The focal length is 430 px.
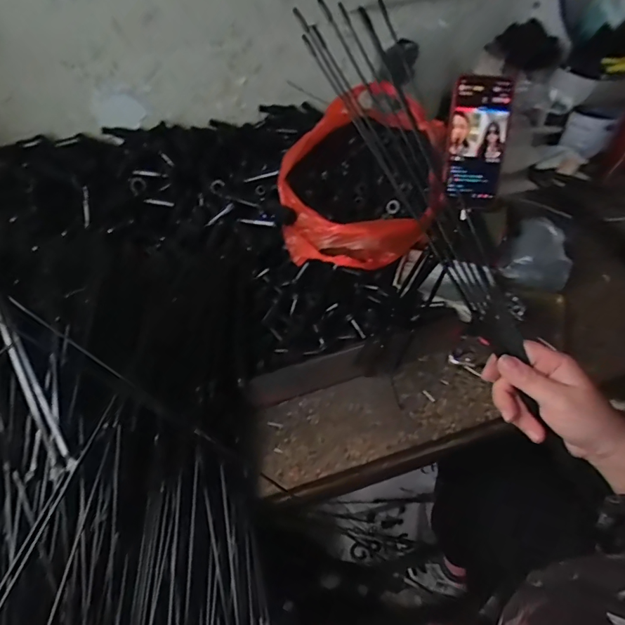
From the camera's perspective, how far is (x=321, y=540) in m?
1.088

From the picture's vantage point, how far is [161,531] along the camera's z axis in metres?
0.400

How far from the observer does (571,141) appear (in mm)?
900

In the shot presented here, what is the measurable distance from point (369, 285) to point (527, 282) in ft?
0.746

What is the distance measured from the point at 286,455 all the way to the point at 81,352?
0.236 meters

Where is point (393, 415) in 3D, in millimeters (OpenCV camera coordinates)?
(94, 120, 505)

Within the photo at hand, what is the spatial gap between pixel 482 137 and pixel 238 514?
1.774 feet

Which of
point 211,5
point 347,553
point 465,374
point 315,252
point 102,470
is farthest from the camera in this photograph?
point 347,553

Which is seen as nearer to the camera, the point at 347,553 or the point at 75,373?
the point at 75,373

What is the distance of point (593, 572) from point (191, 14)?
0.837m

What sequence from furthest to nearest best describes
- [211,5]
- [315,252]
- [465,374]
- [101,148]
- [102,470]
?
[101,148], [211,5], [315,252], [465,374], [102,470]

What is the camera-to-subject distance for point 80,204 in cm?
69.1

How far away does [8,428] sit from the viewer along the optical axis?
0.396 meters

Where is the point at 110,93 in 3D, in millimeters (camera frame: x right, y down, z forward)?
(-342, -372, 737)

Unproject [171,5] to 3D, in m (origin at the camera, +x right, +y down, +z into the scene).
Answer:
(-0.213, -0.463, 0.657)

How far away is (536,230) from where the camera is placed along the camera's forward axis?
2.097 ft

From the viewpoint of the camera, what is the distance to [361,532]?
43.63 inches

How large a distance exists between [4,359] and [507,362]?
46.3cm

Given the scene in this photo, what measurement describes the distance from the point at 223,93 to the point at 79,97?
237mm

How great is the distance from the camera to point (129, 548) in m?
0.383

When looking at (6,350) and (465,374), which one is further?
(465,374)

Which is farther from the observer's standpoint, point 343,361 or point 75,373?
point 343,361

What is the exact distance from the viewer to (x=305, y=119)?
2.816 feet
